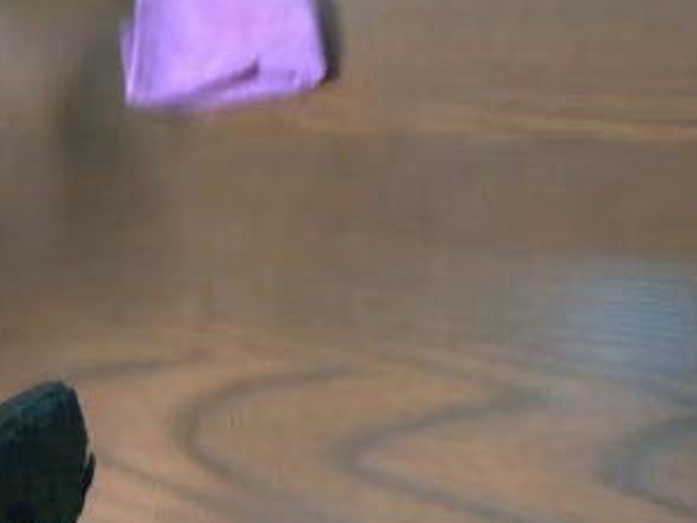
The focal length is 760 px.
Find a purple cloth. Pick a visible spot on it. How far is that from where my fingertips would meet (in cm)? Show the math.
Where the fingertips would meet: at (444, 449), depth ≈ 9.5 cm
Purple cloth: at (221, 45), depth ≈ 59.2 cm
Ahead = object depth − fingertip depth = 59.2 − 9.5 = 49.7 cm
Right of the fingertips ≈ -17.4 cm
Down from the fingertips ≈ -13.2 cm
Straight-line distance = √(ahead² + right² + down²) = √(49.7² + (-17.4)² + (-13.2)²) = 54.3 cm
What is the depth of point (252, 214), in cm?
51.1
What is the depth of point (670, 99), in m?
0.511
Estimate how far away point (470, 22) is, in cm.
60.2
